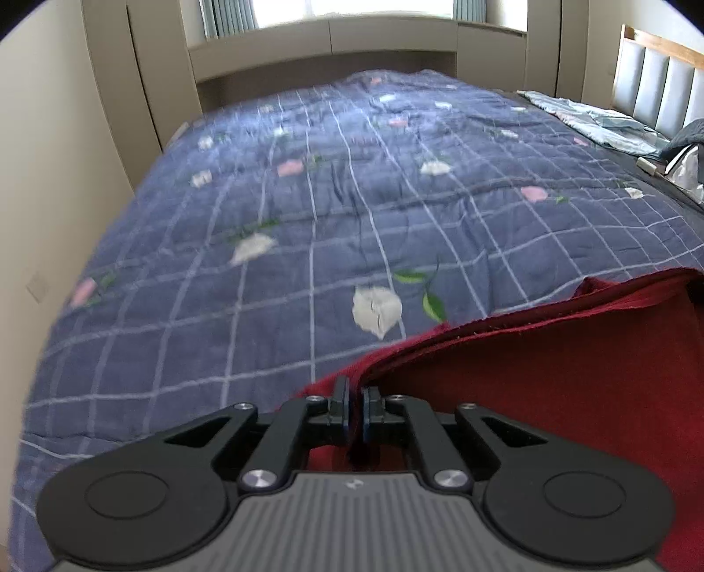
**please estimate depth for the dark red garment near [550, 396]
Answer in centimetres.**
17.3

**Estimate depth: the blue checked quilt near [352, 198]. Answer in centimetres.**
38.7

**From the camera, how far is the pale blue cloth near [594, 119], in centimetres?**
78.7

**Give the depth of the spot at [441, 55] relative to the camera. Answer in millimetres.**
1368

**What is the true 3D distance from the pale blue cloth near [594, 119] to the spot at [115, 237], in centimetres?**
139.6

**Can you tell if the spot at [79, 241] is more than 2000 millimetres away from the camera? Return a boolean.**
false

